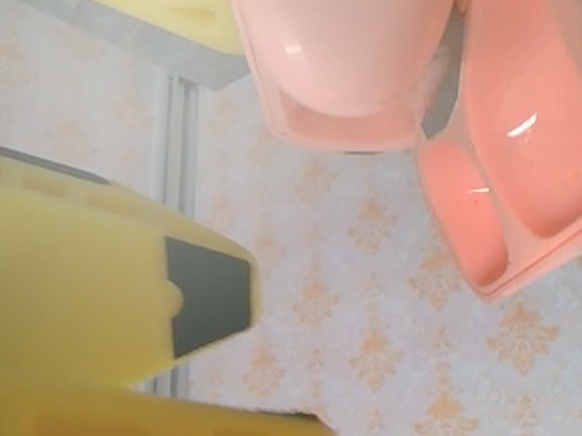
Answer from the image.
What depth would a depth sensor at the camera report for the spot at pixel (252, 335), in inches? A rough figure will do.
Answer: 29 in.
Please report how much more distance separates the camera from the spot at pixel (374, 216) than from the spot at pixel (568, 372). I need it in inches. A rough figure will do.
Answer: 7 in.
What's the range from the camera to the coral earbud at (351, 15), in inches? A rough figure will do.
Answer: 2 in.
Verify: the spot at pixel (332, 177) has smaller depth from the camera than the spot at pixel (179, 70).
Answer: Yes.
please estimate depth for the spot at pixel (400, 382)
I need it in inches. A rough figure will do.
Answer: 23 in.
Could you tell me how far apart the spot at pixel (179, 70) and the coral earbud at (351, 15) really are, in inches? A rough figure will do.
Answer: 32 in.
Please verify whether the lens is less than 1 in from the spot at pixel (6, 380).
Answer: No.
